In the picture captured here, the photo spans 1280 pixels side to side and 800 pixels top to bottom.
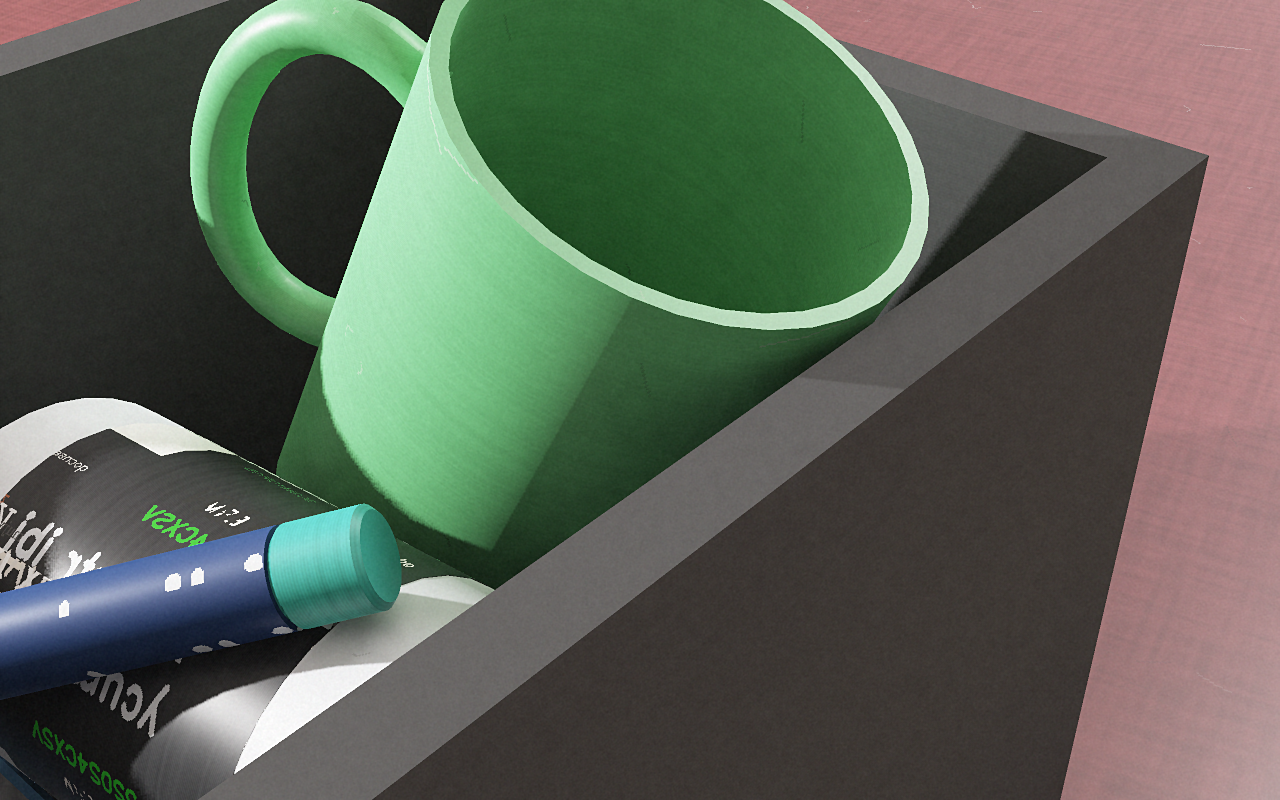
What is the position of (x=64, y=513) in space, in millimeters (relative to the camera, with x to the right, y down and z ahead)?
(-89, 18, 266)

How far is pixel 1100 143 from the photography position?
31.1cm

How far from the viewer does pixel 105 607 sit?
0.234 meters

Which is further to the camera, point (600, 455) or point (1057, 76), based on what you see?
point (1057, 76)

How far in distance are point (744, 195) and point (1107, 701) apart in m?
0.192

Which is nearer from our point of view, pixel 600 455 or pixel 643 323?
pixel 643 323

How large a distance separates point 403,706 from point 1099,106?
62.4 cm

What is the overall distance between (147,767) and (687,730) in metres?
0.077

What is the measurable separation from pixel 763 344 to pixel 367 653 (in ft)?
0.232

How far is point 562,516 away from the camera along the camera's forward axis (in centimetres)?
27.6

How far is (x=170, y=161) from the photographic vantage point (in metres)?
0.362

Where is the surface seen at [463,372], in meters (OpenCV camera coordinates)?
(-0.027, -0.004, 0.261)

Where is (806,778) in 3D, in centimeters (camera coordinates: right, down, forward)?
(2.6, 5.9, 26.7)

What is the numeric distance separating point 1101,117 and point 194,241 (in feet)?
1.553

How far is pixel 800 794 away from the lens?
26.8cm

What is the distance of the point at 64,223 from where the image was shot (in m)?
0.347

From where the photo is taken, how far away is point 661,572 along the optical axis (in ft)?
0.675

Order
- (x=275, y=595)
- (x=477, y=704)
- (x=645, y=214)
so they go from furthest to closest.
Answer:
1. (x=645, y=214)
2. (x=275, y=595)
3. (x=477, y=704)

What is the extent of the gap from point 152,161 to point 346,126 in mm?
54

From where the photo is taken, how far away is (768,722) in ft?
0.810

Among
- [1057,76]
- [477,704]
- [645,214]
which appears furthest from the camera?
[1057,76]

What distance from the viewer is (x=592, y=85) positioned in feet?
1.014
